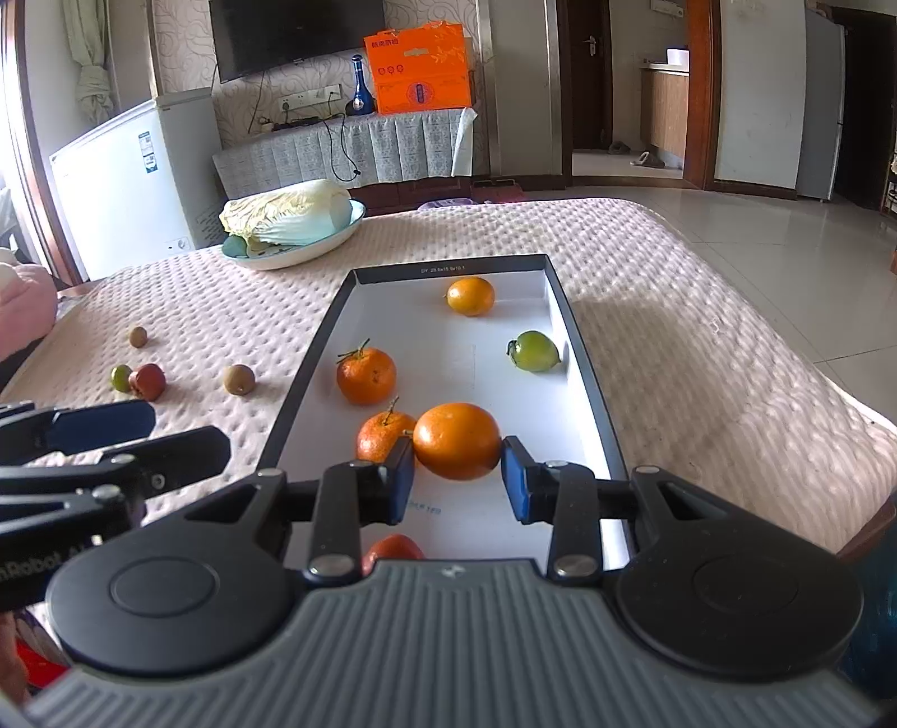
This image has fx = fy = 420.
Query: Estimate the distance between the camera and the orange @ <456, 438>.
[A] 0.07m
[B] 0.04m
[C] 0.02m
[D] 0.13m
Result: [D] 0.13m
Query: To pick up the green fruit @ <533, 352>, how wide is it across?
[A] 0.06m
[B] 0.03m
Result: [B] 0.03m
Query: From this vantage point, how far off is the box @ <419, 66>?
[A] 0.49m
[B] 0.83m
[C] 1.40m
Result: [C] 1.40m
